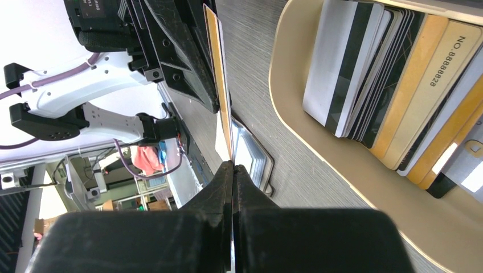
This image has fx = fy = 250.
> How far from the camera would you say the oval beige tray near column 439, row 223 is?
[A] 12.9 centimetres [B] 70.6 centimetres [C] 22.7 centimetres [D] 40.1 centimetres
A
> I'm aiming for the oval beige tray near column 439, row 223: left or right from here?
[A] right [B] left
A
